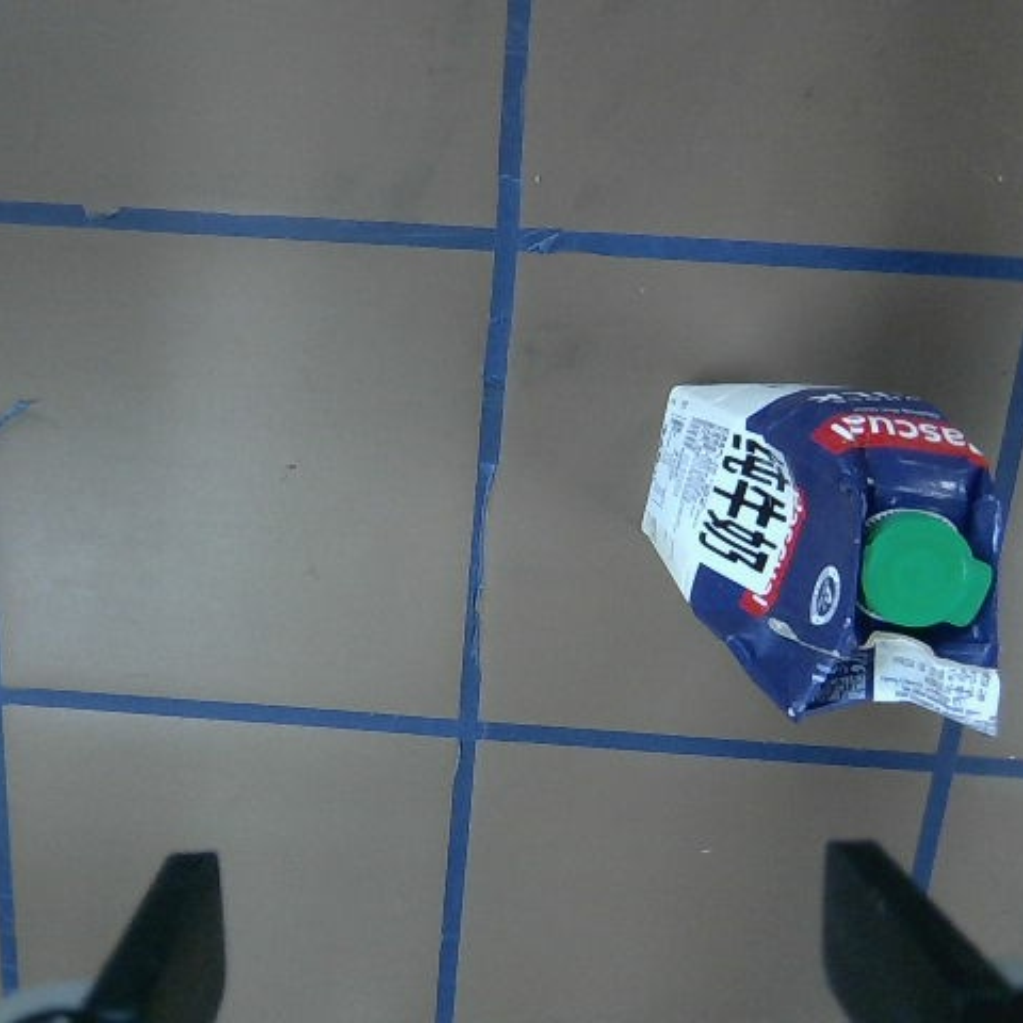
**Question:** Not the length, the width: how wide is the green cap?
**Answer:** 3.5 cm

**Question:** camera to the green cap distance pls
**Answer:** 27.0 cm

